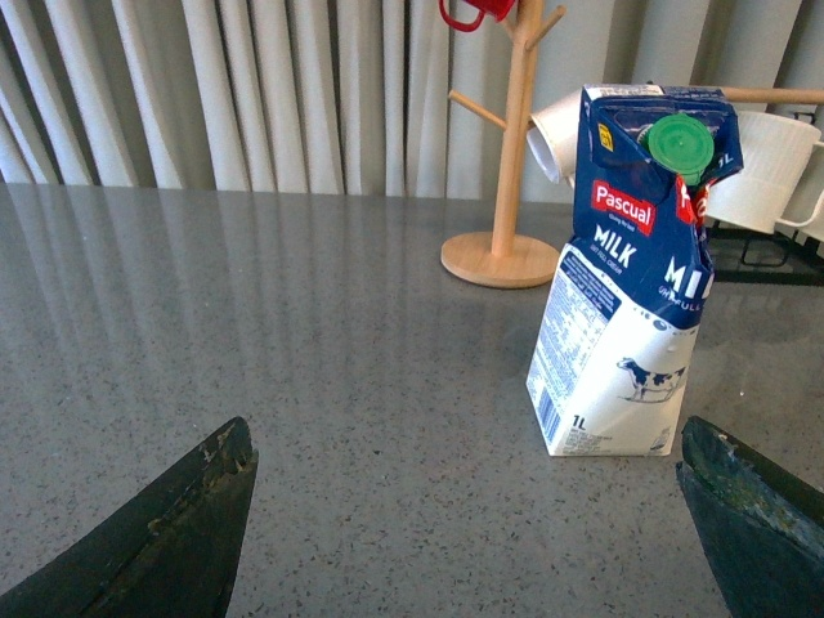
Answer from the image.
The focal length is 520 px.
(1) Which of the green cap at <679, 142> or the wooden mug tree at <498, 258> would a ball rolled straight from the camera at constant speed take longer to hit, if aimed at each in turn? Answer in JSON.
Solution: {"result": "the wooden mug tree"}
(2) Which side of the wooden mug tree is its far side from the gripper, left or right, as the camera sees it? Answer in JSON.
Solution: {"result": "right"}
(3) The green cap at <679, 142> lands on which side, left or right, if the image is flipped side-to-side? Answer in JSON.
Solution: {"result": "left"}
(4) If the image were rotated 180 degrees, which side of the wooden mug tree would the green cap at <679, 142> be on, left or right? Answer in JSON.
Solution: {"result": "left"}
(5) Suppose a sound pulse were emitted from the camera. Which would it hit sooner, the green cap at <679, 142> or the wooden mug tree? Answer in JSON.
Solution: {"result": "the green cap"}
